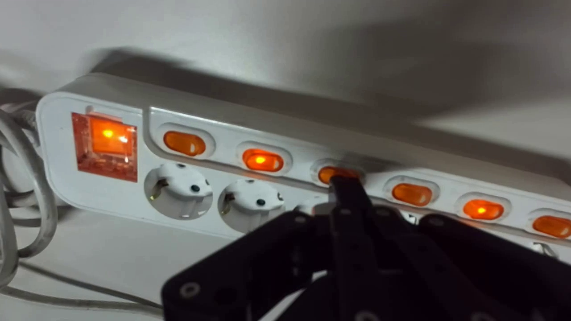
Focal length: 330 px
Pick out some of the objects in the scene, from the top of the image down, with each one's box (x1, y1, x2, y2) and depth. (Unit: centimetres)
- white power strip: [37, 74, 571, 240], 17.7 cm
- gray power cable: [0, 110, 58, 271], 18.5 cm
- gray power cable: [0, 191, 18, 289], 22.5 cm

